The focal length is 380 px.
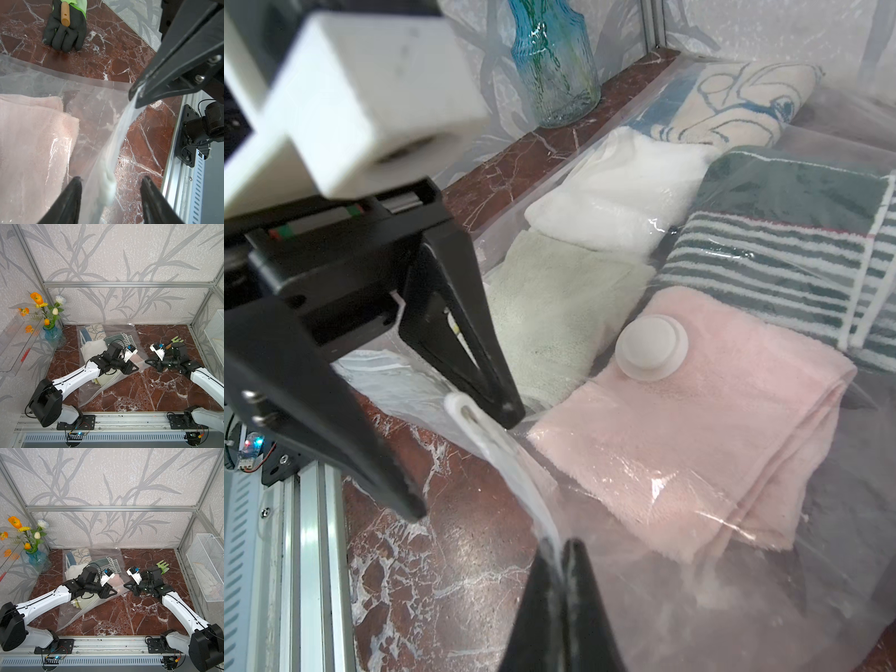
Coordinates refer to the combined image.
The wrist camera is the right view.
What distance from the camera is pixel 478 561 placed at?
0.969 feet

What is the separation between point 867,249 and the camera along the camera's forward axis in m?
0.29

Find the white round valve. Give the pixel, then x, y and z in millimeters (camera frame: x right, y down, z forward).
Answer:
(651, 347), at (66, 8, 273)

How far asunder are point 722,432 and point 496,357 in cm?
15.2

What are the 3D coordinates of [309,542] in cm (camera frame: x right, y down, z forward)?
(-23.7, 18.3, 35.6)

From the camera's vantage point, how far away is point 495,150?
718 mm

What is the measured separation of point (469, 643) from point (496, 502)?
0.09 m

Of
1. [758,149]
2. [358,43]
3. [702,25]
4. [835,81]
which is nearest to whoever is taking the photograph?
[358,43]

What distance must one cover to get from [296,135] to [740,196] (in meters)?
0.36

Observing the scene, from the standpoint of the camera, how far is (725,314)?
0.894 feet

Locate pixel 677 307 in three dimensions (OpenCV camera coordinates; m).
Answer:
(0.089, -0.020, 0.286)

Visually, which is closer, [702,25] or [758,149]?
[758,149]

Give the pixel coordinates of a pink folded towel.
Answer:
(702, 430)

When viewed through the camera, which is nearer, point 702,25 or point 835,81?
point 835,81

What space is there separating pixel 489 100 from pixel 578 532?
66.6 centimetres

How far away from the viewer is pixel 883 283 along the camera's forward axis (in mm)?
274

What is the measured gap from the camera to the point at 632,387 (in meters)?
0.27

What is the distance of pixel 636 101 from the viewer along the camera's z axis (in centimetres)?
60.6

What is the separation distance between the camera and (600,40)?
684mm
